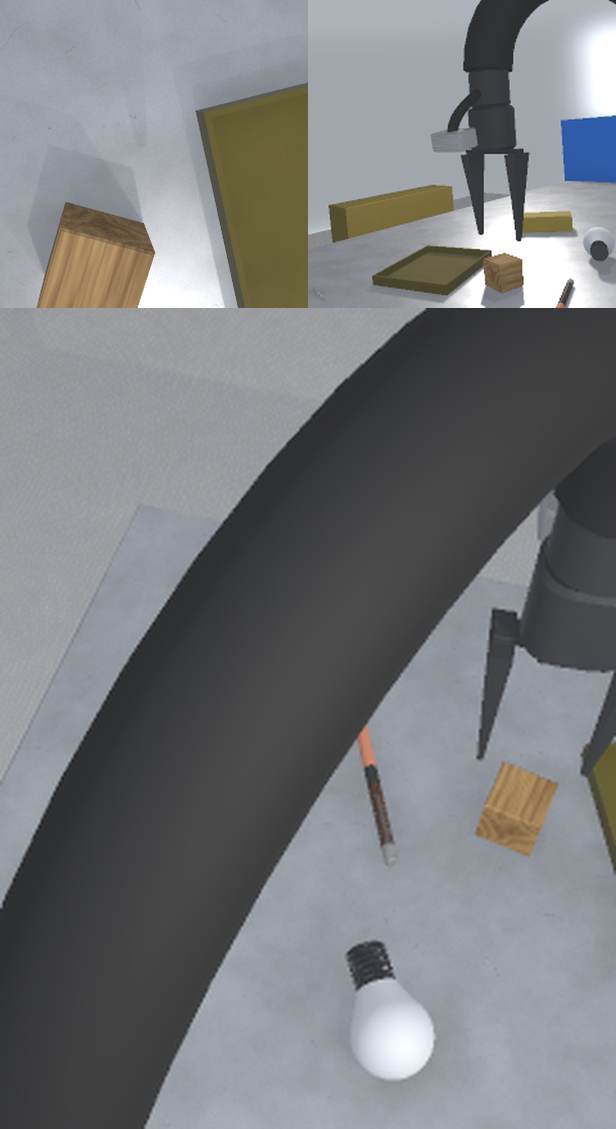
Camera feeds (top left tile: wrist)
Q: depth check: the spot at (197, 30) vs the cube at (95, 272), which is farther
Use a full sentence.
A: Of the spot at (197, 30) and the cube at (95, 272), the more distant from the viewpoint is the spot at (197, 30).
Q: How far away from the viewer does the spot at (231, 49) sit? Use a full sentence.
A: The spot at (231, 49) appears at a camera distance of 0.204 m.
Q: Can you tell how far the spot at (24, 30) is from the camera? Use a full sentence.
A: The image puts the spot at (24, 30) at a depth of 0.188 m.
Q: Tell me how far into the scene the spot at (183, 185) sits, measured from the camera. Use a full sentence.
A: In this image, the depth of the spot at (183, 185) is roughly 0.211 m.
Q: How far does the camera sit from the spot at (168, 12)? Use a full sentence.
A: Measured from the camera, the spot at (168, 12) is 0.197 m away.
